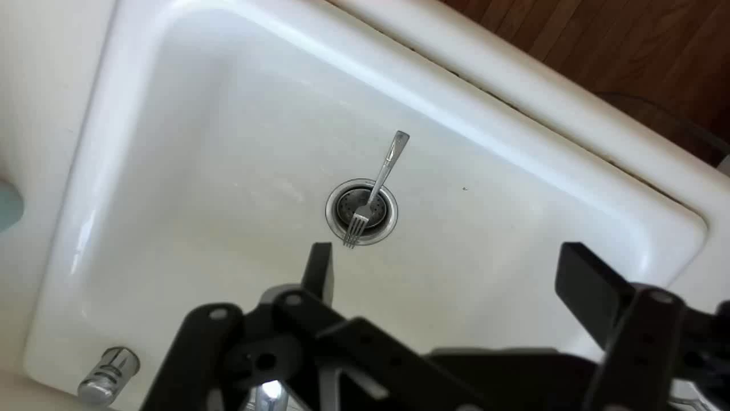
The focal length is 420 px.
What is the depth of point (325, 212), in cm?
66.6
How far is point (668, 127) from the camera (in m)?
1.52
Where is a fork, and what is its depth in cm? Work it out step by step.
Position in the image: (363, 213)
Opposite edges: (346, 246), (405, 133)
Apparent span = sqrt((405 - 346)**2 + (246 - 133)**2) = 127 px
True span ~ 20.8 cm
Depth = focal length * true span / apparent span = 420 * 20.8 / 127 = 68.8 cm
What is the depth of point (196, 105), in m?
0.55
